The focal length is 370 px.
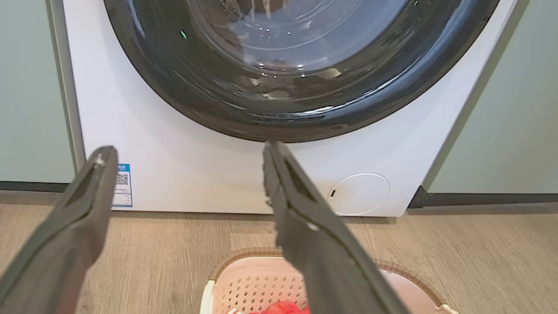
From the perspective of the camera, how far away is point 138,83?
0.501m

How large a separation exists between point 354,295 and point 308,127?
50.1cm

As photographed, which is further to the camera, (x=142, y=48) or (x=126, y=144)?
(x=126, y=144)

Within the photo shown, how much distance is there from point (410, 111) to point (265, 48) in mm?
260

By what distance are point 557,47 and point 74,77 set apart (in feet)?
2.400

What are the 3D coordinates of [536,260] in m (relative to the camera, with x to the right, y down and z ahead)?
(0.492, 0.196, 0.844)

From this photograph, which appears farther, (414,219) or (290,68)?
(414,219)

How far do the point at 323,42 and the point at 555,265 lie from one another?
669mm

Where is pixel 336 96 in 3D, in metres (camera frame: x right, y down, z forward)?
(0.080, -0.087, 0.551)

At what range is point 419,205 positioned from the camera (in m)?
0.868

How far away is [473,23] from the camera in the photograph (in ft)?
1.656

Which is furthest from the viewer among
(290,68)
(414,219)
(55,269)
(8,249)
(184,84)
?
(414,219)

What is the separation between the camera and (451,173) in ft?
2.546

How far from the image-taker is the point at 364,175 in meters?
0.710

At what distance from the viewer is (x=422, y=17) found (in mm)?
507

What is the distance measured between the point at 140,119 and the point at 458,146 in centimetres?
55.7

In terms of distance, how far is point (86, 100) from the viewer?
506 mm

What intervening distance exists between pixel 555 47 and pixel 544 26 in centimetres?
4.9

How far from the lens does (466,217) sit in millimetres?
906

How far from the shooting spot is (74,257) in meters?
0.072

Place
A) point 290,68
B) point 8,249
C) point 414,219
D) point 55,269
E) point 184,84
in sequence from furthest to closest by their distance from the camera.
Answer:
point 414,219, point 8,249, point 290,68, point 184,84, point 55,269

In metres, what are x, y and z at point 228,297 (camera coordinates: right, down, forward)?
(-0.072, 0.194, 0.538)

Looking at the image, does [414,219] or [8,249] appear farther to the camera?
[414,219]
